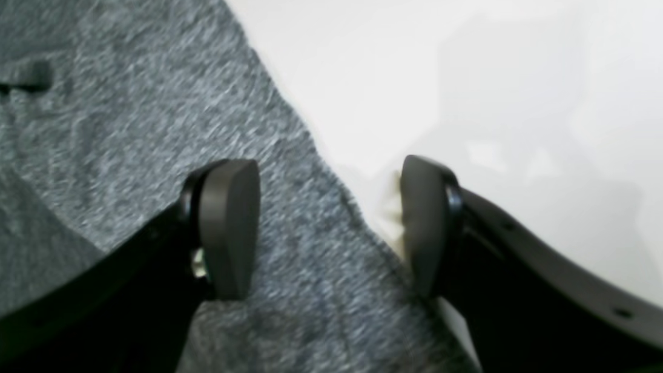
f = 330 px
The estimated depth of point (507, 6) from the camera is one hundred twenty-four millimetres.
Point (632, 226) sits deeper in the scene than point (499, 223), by thirty-six millimetres.
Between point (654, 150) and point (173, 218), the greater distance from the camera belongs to point (654, 150).
